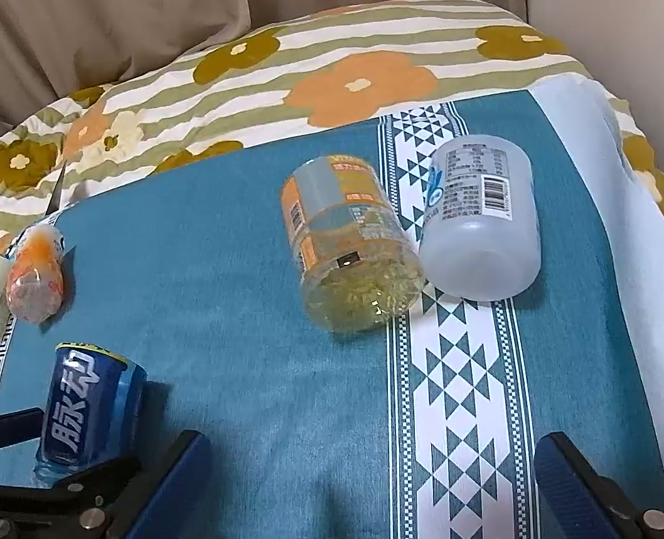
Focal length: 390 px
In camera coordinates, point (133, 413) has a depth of 17.9 centimetres.
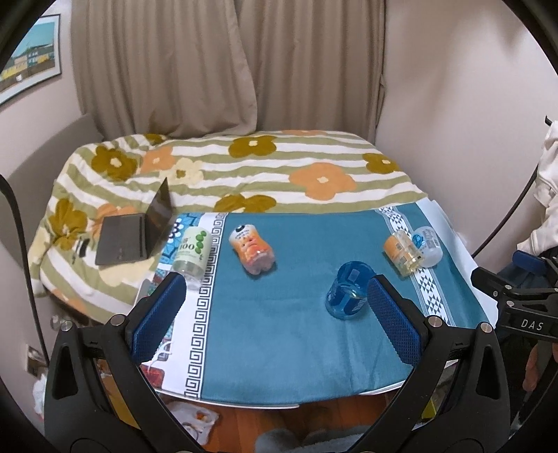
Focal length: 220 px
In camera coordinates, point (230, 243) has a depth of 45.7 centimetres.
